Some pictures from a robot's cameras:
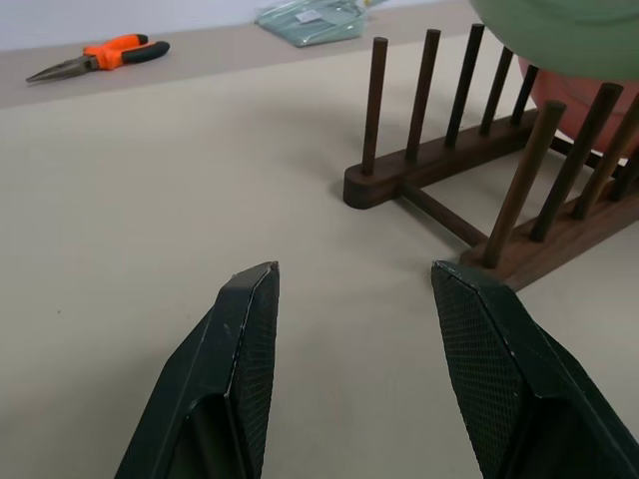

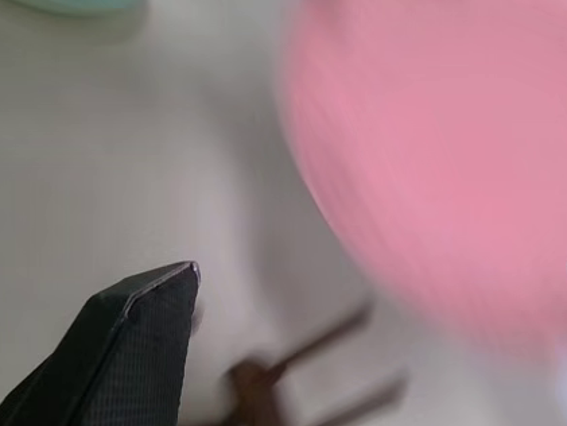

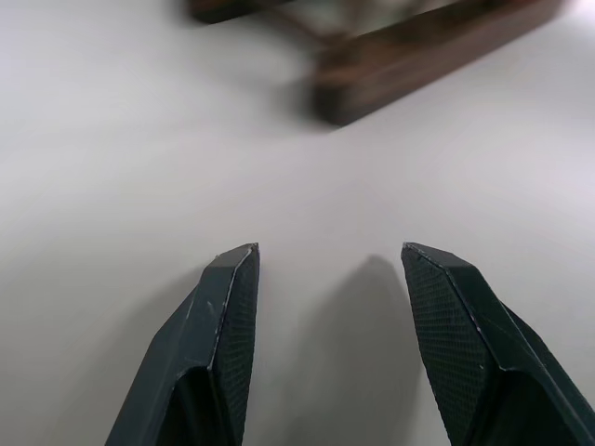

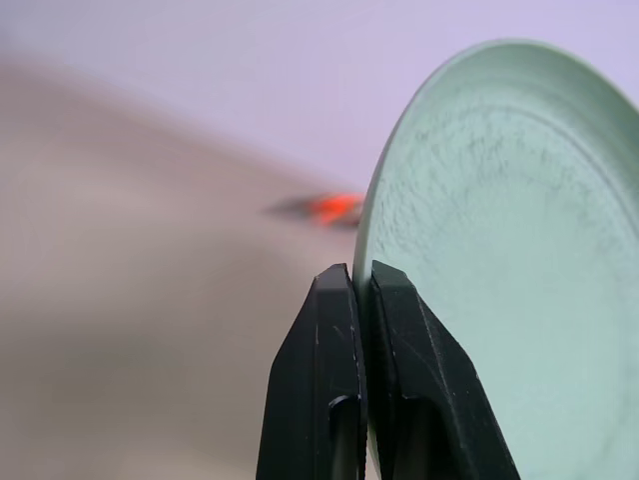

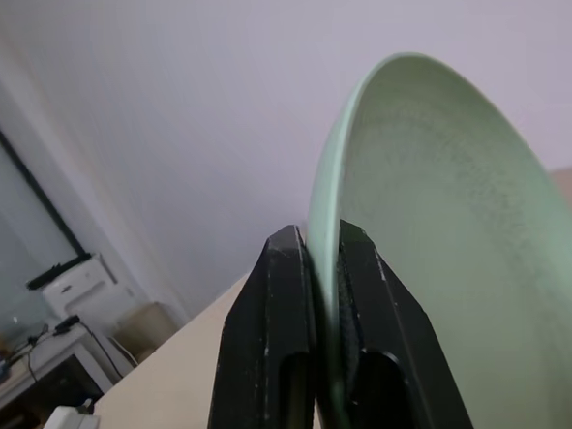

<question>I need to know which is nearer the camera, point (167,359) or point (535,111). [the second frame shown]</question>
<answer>Point (167,359) is nearer.</answer>
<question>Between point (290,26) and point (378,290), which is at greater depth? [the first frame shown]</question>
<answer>Point (290,26), by depth.</answer>
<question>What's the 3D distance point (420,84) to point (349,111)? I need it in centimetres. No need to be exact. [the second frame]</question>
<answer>About 4 centimetres apart.</answer>
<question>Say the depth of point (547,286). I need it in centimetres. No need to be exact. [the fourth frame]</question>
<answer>Depth: 15 centimetres.</answer>
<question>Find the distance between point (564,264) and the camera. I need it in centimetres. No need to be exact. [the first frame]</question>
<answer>Roughly 21 centimetres from the viewpoint.</answer>
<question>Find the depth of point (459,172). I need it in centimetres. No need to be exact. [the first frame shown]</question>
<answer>Close to 27 centimetres.</answer>
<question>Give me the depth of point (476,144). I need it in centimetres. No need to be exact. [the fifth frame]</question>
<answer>Close to 19 centimetres.</answer>
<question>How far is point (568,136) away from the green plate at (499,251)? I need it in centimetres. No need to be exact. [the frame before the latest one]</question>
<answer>About 7 centimetres, straight-line.</answer>
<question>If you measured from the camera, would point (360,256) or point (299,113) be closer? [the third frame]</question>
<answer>Point (360,256) is nearer the lens.</answer>
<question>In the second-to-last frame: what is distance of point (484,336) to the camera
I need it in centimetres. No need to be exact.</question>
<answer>About 13 centimetres.</answer>
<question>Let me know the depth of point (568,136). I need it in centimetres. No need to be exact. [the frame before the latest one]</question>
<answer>Close to 17 centimetres.</answer>
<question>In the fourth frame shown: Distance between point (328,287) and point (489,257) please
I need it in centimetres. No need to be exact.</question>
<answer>roughly 8 centimetres</answer>
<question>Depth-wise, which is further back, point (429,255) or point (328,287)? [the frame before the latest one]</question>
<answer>Farther: point (429,255)</answer>
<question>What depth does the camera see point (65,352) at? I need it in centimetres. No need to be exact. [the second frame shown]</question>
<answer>Depth: 7 centimetres.</answer>
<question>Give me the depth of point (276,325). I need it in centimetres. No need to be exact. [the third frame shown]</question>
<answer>Point (276,325) sits about 10 centimetres away.</answer>
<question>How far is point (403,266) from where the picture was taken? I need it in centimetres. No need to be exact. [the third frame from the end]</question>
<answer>11 centimetres or so.</answer>
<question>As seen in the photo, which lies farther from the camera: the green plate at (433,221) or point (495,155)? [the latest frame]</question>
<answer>Point (495,155) is the farther one.</answer>
